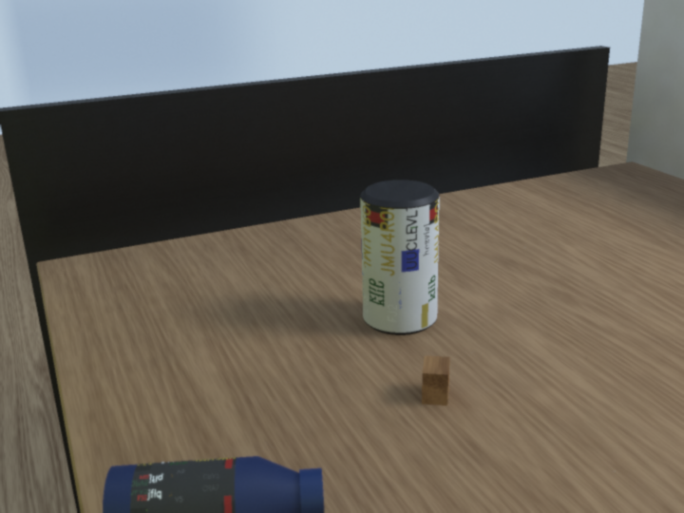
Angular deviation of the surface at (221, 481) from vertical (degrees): 66
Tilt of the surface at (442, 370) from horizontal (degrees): 2
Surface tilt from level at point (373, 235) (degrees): 90
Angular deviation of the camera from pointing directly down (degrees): 67
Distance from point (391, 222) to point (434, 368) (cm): 13
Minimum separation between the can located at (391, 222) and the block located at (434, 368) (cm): 8
